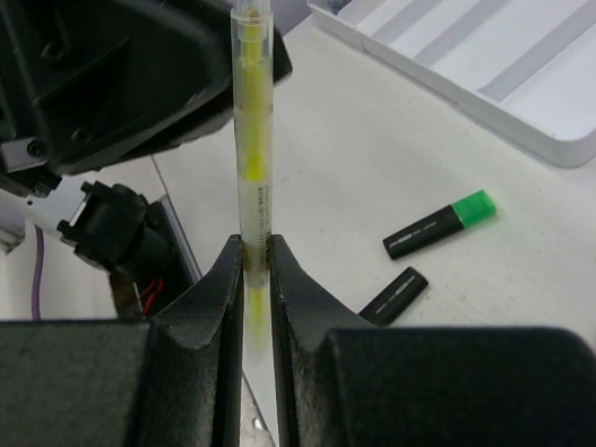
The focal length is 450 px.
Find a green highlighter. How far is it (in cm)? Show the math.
Pixel: (460, 215)
Edges: (387, 249), (493, 200)
Apparent size = √((493 - 387)² + (249 - 200)²) = 117 px
Physical size ≈ 10.4 cm
Depth = focal length × physical size / apparent size = 450 × 10.4 / 117 = 40.0 cm
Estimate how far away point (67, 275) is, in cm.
66.0
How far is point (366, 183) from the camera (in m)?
0.495
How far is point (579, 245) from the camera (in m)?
0.359
